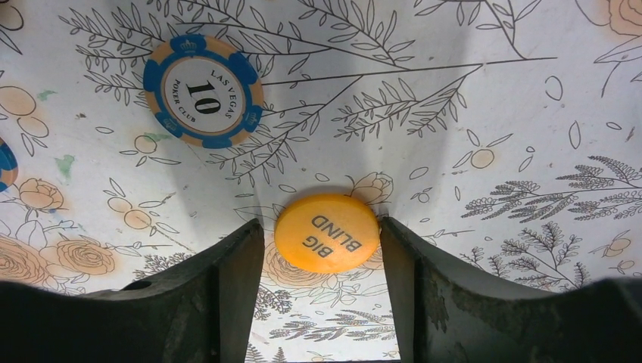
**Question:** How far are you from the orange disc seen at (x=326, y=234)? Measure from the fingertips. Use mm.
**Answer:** 6

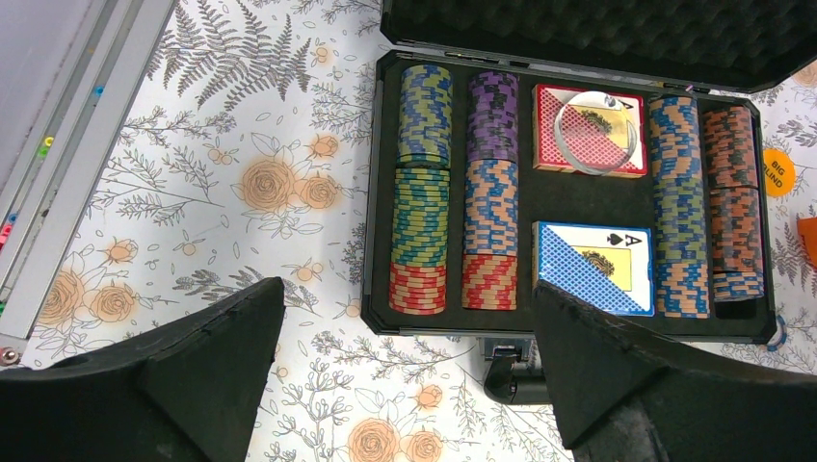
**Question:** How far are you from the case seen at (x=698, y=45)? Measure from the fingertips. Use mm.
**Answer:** 338

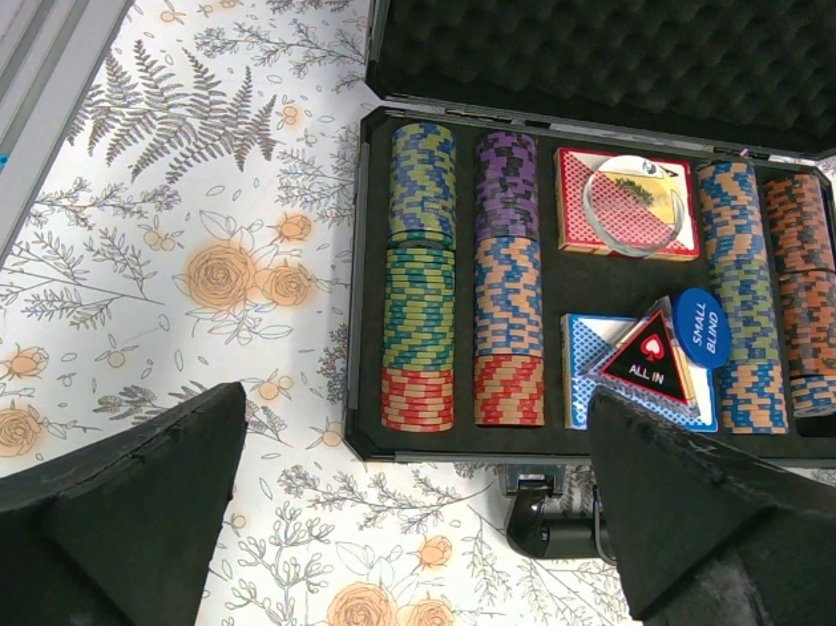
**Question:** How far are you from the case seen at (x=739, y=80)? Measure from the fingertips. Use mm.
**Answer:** 338

